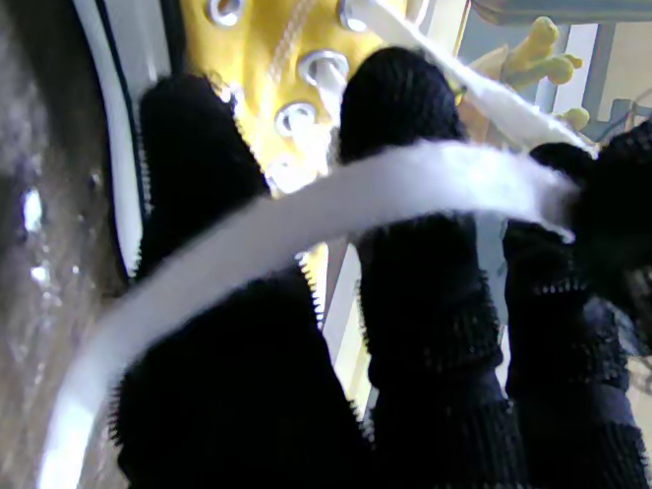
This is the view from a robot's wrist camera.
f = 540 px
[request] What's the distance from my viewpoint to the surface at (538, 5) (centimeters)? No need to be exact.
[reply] 54
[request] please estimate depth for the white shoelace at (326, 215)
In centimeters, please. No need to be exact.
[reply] 8
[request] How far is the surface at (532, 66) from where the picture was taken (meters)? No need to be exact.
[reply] 0.53
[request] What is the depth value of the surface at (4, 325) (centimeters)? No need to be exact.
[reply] 14
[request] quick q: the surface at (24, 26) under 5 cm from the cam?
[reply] nope
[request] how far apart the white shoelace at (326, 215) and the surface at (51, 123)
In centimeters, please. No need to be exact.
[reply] 8
